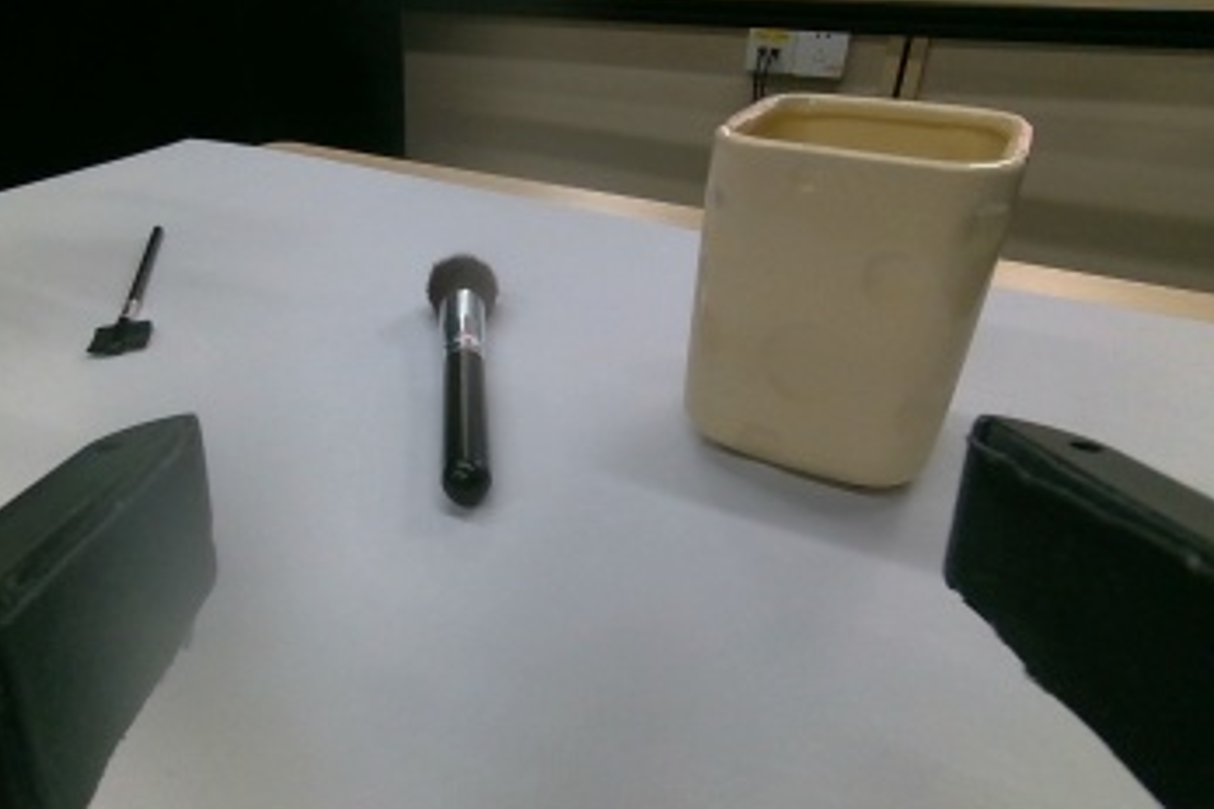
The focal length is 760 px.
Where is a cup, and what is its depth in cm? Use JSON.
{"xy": [859, 190], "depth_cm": 20.1}
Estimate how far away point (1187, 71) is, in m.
1.13
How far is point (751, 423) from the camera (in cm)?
25.3
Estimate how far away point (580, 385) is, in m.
0.31
